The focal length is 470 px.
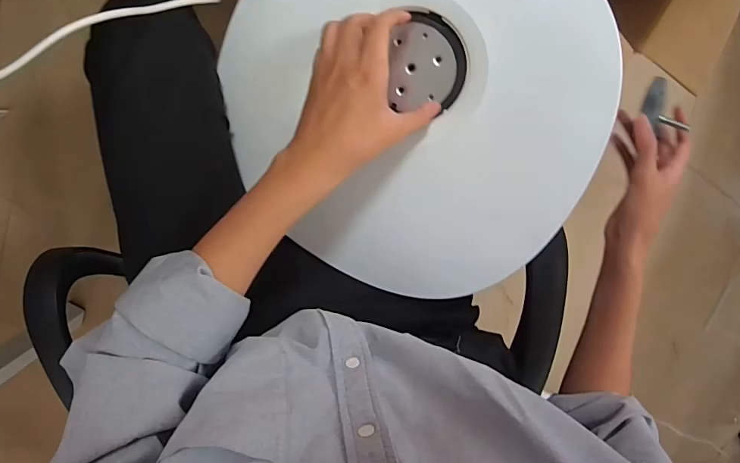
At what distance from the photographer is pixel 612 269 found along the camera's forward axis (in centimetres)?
41.1

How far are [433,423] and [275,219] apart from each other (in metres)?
0.20

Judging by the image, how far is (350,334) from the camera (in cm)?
40.0

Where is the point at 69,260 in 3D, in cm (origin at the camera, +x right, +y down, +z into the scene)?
(-33.1, 4.6, 44.3)

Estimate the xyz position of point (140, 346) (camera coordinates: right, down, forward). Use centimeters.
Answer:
(-17.7, 9.8, 33.2)

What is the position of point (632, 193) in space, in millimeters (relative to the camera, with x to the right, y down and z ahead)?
(245, -24, 385)

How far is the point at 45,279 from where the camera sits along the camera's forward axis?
426 mm

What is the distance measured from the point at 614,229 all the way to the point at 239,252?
1.132 ft

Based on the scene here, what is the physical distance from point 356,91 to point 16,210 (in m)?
0.99

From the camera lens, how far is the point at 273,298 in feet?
1.62

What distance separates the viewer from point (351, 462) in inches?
10.91

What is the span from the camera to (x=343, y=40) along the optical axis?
14.14 inches

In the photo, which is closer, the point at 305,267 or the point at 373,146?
the point at 373,146

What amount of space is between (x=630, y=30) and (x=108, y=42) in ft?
2.06

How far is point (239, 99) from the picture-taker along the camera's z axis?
456 mm

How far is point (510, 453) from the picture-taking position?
28.7cm

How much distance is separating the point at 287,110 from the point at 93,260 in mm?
285

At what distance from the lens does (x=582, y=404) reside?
402 millimetres

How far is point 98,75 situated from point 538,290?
0.51 m
